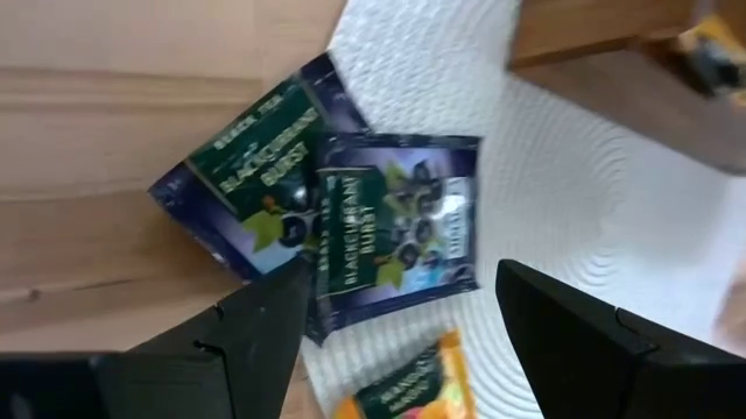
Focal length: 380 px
1. Which way and how far, horizontally and vertically, to line the fingers up with the dark sachet @ column 237, row 192?
Left by 51 mm, then up by 23 mm
2. The dark sachet @ column 237, row 192 is how far from the camera?
111 mm
